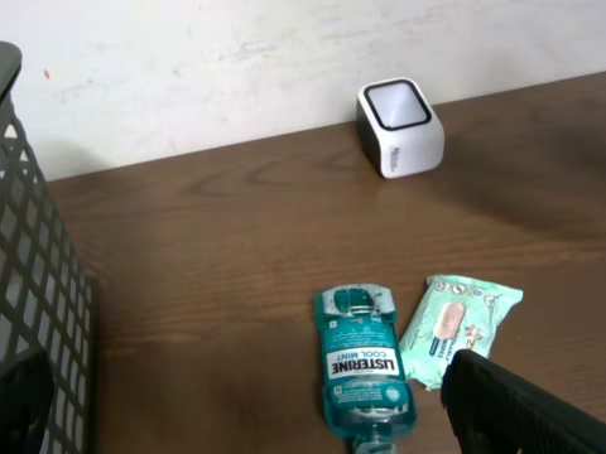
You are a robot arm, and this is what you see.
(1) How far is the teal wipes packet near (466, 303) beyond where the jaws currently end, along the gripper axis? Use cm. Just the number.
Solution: 23.4
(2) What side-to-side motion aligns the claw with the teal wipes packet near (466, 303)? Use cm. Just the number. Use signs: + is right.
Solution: 20.3
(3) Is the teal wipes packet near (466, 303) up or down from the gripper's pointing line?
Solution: down
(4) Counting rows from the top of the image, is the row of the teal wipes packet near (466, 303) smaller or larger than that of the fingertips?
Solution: smaller
